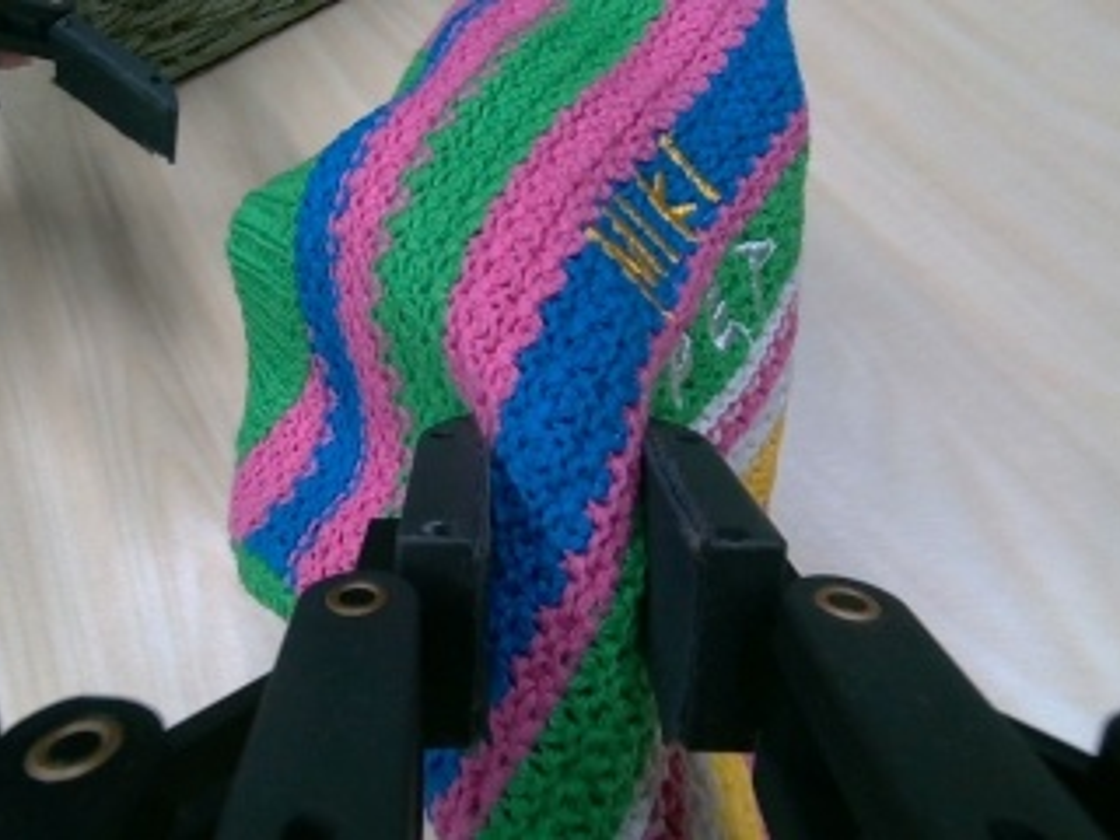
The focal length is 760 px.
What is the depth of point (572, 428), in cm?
9.3
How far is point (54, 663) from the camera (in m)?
0.215
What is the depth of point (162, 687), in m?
0.206
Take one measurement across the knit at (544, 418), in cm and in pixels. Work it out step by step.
True size ≈ 11.2 cm
Edge pixels: (243, 418), (782, 418)
Apparent size = 782 - 243 = 539 px
